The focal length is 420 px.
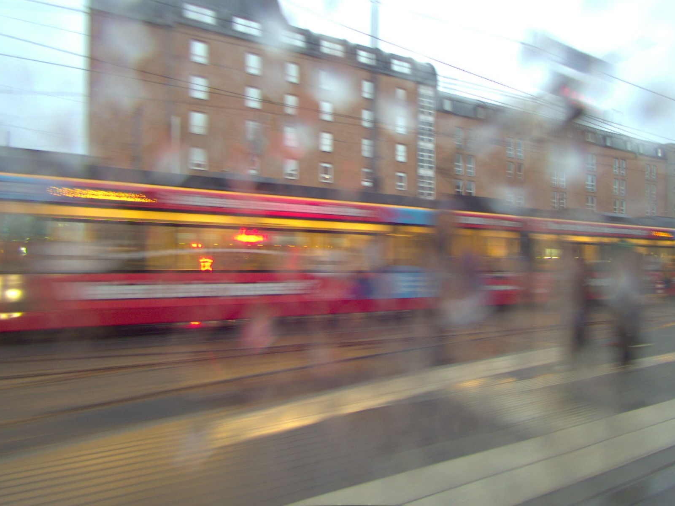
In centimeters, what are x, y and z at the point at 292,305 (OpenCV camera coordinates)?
(-105, 118, 975)

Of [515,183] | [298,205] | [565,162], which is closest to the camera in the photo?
[565,162]

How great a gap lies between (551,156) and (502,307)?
374 inches

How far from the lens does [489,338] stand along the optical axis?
12211mm

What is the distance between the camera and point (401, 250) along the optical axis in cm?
1110

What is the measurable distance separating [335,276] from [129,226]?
14.9 feet

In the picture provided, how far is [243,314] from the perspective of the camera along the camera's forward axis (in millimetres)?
9243

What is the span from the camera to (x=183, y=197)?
348 inches

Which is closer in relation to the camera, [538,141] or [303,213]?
[538,141]

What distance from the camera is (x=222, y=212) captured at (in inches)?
358

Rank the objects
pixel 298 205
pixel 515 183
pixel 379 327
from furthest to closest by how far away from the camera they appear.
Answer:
pixel 515 183, pixel 379 327, pixel 298 205

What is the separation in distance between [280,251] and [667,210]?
73462 mm

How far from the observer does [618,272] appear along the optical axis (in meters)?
5.38

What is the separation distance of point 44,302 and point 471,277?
33.4 ft

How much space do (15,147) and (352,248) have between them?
6918mm

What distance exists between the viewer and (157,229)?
8.62 meters

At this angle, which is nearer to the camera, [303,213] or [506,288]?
[303,213]

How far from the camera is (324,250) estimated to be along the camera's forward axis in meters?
10.1

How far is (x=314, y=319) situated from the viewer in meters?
9.99

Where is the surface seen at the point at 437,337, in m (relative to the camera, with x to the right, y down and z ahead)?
(2.80, 2.28, 11.45)

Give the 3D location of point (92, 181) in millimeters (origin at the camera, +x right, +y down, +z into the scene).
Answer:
(-4653, -1312, 8145)

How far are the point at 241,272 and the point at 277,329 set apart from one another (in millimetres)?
1499

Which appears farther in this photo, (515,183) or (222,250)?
(515,183)
